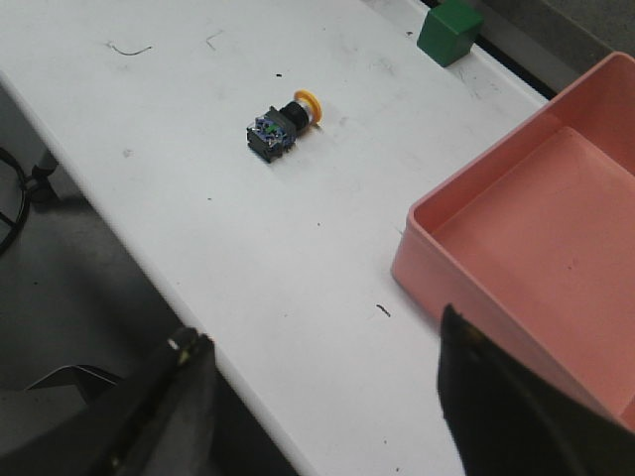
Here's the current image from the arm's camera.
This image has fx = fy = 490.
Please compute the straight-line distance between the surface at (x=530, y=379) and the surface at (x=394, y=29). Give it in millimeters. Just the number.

594

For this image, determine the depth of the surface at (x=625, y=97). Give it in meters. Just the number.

0.490

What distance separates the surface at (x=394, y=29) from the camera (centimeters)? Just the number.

60.9

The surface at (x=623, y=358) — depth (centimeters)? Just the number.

42.7

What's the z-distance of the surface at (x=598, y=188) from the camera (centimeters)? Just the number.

51.5

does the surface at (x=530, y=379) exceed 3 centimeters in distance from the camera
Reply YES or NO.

YES.

